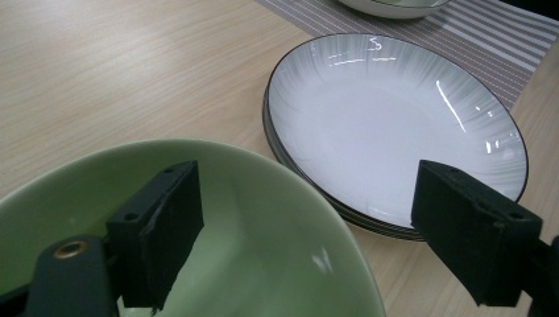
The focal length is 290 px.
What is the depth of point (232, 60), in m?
0.269
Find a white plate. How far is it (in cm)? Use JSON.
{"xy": [377, 107], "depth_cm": 23.5}
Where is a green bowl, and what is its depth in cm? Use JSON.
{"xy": [276, 264], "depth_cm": 12.7}
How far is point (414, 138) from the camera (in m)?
0.222
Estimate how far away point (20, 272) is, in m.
0.088
